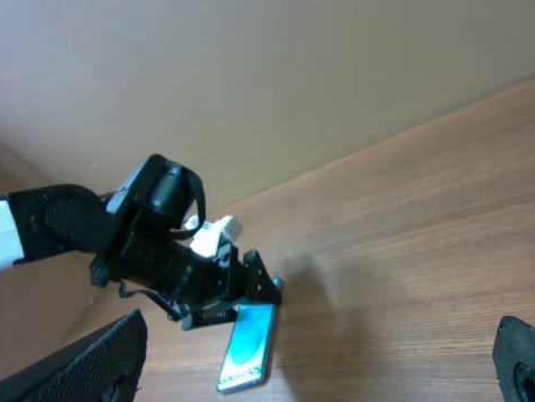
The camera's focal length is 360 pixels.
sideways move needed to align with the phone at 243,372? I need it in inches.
3.5 inches to the left.

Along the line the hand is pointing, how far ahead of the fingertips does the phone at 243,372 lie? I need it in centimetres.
21.5 centimetres.

